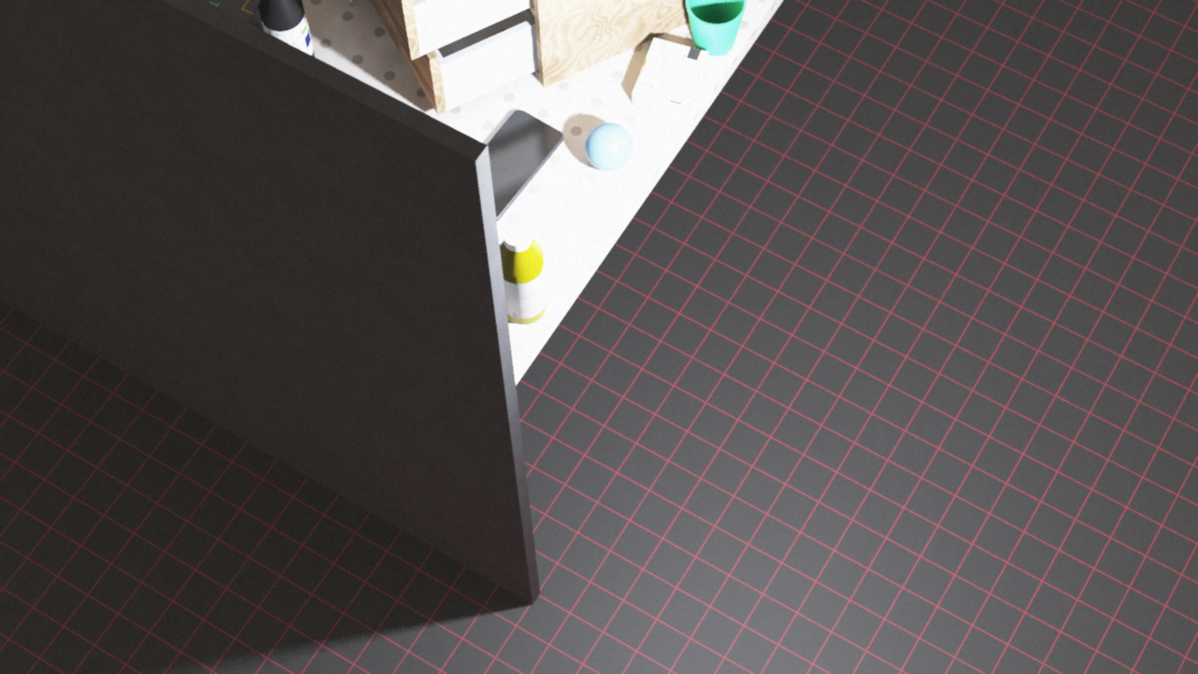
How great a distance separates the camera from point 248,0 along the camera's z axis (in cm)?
250.9

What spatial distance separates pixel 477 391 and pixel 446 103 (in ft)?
1.186

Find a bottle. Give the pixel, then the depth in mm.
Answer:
[523, 274], 2269 mm

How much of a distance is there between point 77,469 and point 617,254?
0.842 m

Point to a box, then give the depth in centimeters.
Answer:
[670, 79], 248.5 centimeters

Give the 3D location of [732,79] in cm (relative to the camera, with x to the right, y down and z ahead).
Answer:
(20.8, -40.2, 328.5)

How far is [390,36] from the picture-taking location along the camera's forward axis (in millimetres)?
2536

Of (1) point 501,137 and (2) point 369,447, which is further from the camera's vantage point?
(2) point 369,447

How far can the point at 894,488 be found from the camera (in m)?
2.958

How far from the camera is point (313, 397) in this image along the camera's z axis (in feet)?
8.806

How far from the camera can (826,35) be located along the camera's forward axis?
130.76 inches

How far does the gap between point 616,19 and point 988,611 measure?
988mm

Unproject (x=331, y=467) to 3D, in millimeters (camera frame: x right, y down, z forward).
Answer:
(-366, 179, 2884)

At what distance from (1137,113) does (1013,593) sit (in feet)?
2.704

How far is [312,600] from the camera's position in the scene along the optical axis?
2895mm

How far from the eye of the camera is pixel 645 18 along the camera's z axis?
250.1 centimetres

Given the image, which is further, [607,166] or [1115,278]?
[1115,278]

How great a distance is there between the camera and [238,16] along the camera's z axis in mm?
2499
